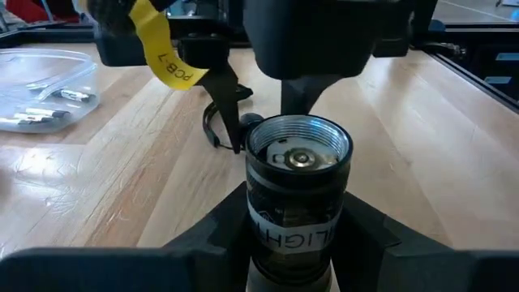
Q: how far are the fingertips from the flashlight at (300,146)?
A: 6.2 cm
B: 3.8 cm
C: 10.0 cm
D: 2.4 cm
B

